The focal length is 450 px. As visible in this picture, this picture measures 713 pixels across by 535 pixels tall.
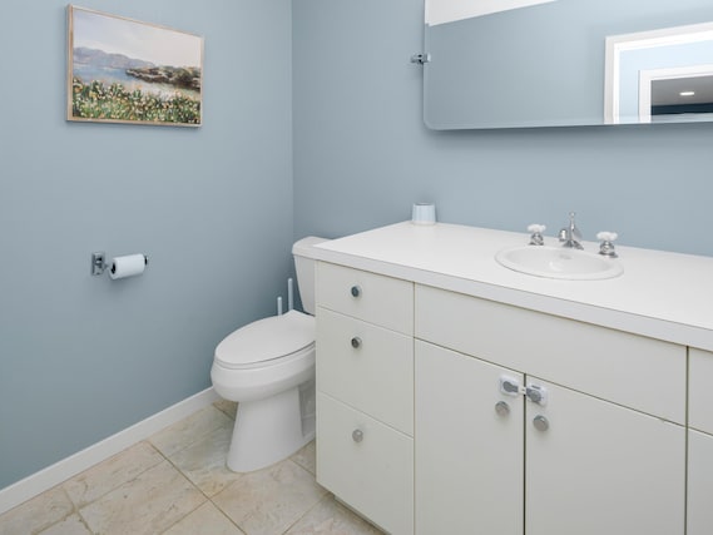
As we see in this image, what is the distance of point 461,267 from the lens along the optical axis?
1224 mm

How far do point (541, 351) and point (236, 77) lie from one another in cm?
185

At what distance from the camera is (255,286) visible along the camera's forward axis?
7.80 feet

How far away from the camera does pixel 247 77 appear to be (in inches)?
85.8

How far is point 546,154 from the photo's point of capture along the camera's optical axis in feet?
5.14

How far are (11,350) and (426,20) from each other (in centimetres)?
197

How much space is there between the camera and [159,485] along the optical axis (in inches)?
67.4

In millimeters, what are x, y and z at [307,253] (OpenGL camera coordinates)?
(-227, 64, -2073)

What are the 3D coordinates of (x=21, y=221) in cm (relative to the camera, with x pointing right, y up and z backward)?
(-115, 16, -153)

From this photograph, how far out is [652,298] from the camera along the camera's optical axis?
970 mm

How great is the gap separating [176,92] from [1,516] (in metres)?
1.71

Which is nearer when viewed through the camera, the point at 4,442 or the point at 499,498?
the point at 499,498

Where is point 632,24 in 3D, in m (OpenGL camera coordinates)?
(0.83, 0.73, -1.35)

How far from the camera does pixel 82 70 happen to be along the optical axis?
5.22 feet

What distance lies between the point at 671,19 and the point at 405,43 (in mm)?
944

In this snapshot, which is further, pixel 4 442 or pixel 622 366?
pixel 4 442

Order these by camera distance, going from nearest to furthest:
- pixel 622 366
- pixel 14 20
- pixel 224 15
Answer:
pixel 622 366 → pixel 14 20 → pixel 224 15

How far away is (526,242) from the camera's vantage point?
5.12ft

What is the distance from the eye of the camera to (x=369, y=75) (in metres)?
2.03

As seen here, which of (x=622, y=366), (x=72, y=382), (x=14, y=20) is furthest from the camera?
(x=72, y=382)

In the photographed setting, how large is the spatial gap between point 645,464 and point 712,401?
187 millimetres

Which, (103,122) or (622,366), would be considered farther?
(103,122)

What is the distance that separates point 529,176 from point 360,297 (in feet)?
2.57
